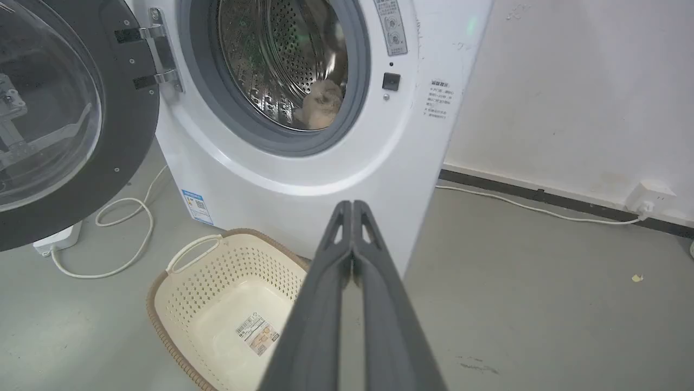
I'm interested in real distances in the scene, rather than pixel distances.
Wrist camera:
measured distance the spot at [191, 247] to the spot at [267, 219]: 7 inches
the spot at [609, 81] camera range: 26 inches
distance from camera to the spot at [574, 318]: 24 inches
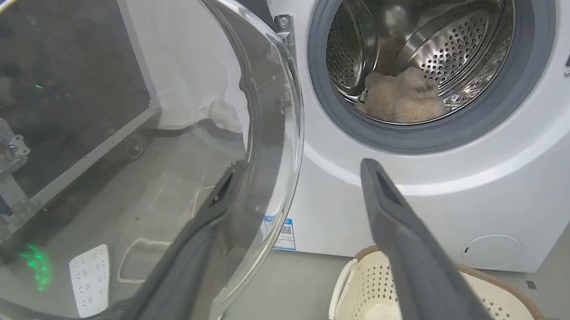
measured distance the spot at [517, 35] to the spot at [534, 287]: 21 inches
the spot at [517, 35] camera range: 14 inches
distance from camera to the spot at [400, 29]: 28 inches
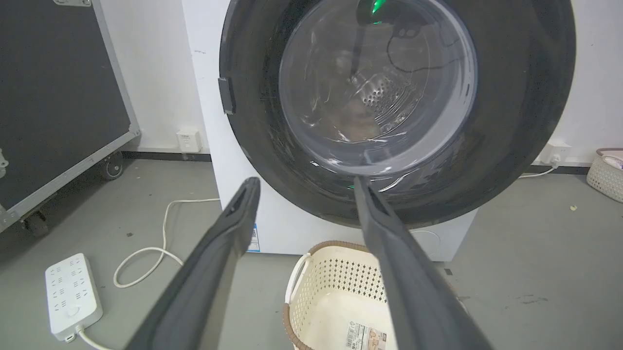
measured distance the spot at [204, 174] to the spot at [342, 63]: 34 inches
the spot at [339, 247] camera range: 21 inches
distance from camera to the spot at [204, 174]: 43 inches
